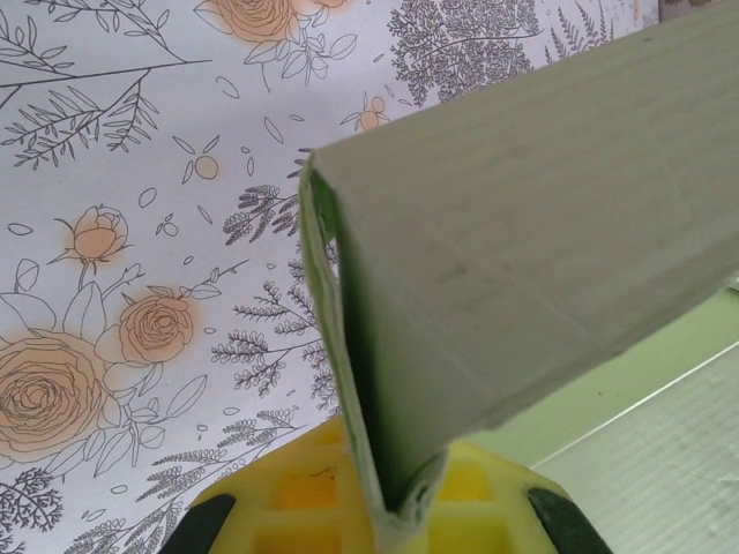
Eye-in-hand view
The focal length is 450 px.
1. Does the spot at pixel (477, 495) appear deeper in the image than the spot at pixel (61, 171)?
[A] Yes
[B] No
[B] No
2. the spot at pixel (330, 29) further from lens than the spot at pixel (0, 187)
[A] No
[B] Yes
[B] Yes
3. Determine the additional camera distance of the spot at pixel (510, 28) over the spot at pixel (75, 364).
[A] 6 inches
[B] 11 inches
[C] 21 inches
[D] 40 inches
[A] 6 inches
